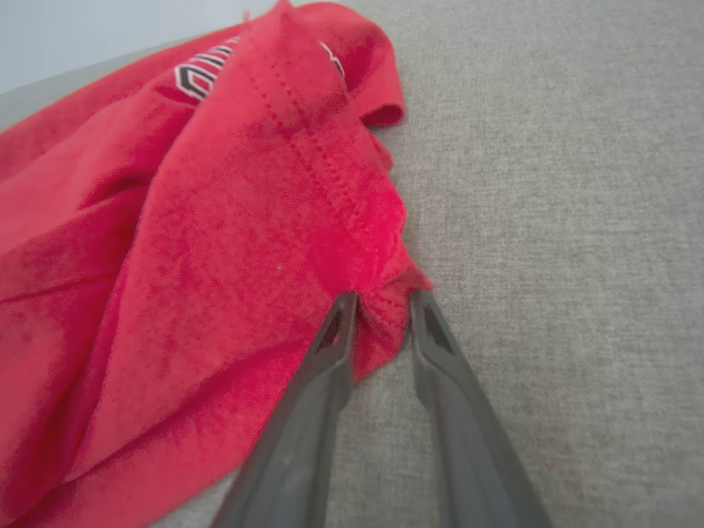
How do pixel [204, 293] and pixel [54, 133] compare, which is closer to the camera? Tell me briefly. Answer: Out of pixel [204, 293] and pixel [54, 133], closest to the camera is pixel [204, 293].
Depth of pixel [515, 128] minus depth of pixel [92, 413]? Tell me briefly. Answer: Along the optical axis, pixel [515, 128] is offset behind pixel [92, 413] by 0.9 inches.
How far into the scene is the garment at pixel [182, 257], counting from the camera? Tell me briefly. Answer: Measured from the camera, the garment at pixel [182, 257] is 4.2 inches away.
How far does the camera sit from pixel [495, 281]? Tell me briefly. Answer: Seen from the camera, pixel [495, 281] lies at a depth of 4.0 inches.
